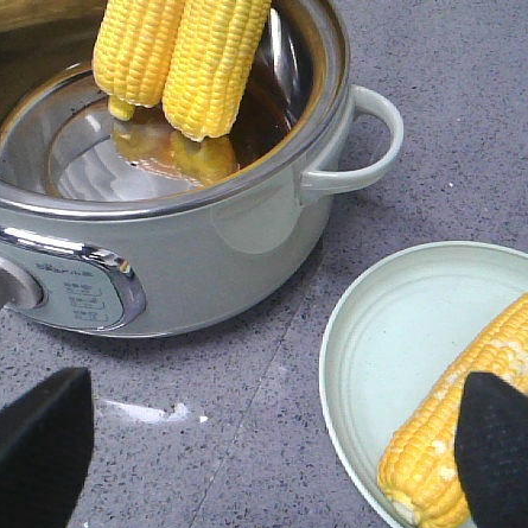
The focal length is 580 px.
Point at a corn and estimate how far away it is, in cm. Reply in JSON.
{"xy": [222, 30], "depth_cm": 33.5}
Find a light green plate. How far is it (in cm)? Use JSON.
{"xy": [406, 317], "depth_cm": 37.5}
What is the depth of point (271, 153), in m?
0.28
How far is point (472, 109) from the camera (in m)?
0.50
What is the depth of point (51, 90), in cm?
39.9
